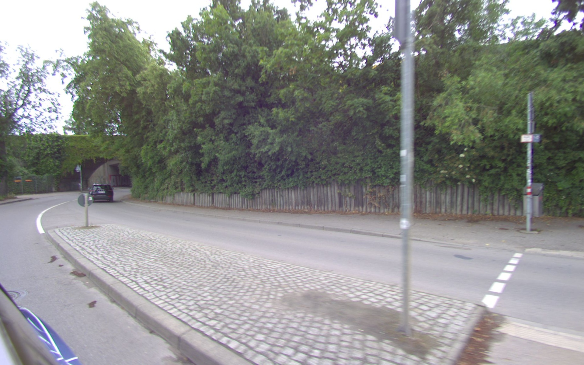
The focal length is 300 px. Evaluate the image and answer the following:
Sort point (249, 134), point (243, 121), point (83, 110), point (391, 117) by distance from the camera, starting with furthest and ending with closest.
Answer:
1. point (83, 110)
2. point (249, 134)
3. point (243, 121)
4. point (391, 117)

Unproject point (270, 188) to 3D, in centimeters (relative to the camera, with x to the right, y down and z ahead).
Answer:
(-79, 33, 1455)

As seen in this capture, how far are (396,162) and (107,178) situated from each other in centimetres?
6317

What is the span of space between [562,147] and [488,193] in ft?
8.24

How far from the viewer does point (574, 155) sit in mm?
8934

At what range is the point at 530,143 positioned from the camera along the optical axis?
7.97 meters

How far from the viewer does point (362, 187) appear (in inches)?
477

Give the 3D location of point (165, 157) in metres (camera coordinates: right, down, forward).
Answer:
(-8.90, -1.73, 22.12)

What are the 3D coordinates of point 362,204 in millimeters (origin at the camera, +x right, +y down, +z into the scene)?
(3005, 880, 12118)

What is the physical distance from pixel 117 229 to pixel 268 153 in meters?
6.51

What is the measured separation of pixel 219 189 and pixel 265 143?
524cm

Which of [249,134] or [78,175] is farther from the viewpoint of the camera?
[78,175]

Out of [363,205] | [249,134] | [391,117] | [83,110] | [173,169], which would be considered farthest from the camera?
[83,110]

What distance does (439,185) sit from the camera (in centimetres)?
1082

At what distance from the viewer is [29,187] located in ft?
126

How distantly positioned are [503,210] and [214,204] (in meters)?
13.3

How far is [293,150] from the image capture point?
481 inches

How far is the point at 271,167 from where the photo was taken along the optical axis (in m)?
14.1

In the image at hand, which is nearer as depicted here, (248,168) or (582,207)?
(582,207)

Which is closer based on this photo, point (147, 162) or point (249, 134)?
point (249, 134)

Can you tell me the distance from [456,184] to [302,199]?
237 inches

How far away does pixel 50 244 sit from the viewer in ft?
24.3

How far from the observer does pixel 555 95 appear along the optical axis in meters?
8.24
